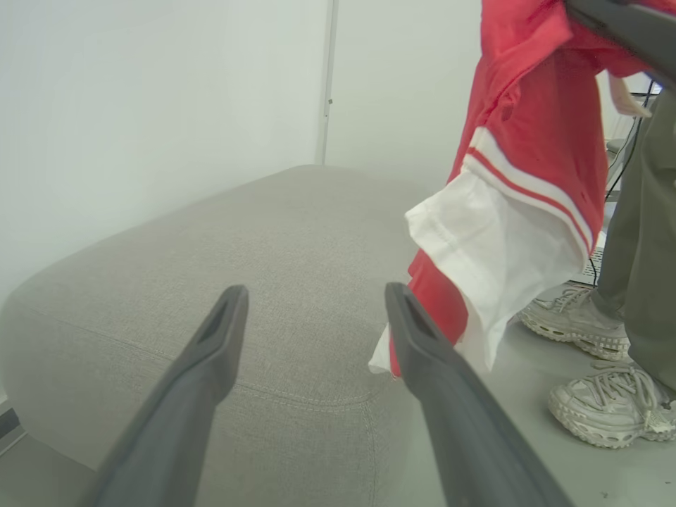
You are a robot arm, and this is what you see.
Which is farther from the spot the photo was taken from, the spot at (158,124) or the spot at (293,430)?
The spot at (158,124) is the farther one.

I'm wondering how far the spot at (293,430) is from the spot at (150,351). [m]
roughly 0.178 meters

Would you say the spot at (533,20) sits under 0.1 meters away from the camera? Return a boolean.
false

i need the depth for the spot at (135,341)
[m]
I'd say 0.364 meters.

